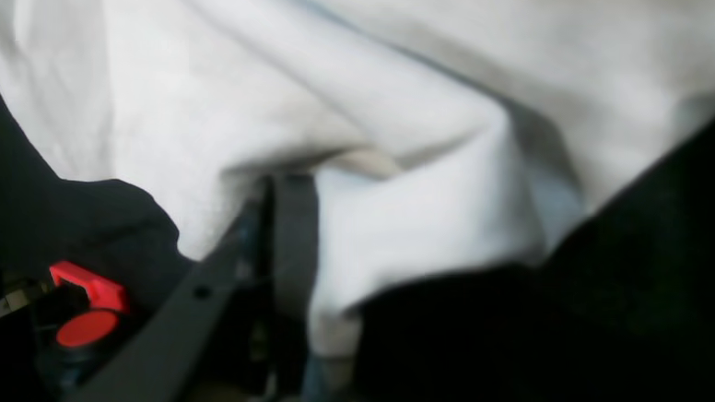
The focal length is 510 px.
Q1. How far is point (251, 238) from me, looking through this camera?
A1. Depth: 3.8 in.

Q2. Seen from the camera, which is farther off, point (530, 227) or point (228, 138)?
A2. My answer is point (228, 138).

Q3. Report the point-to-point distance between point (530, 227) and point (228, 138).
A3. Roughly 3.0 in in a straight line.

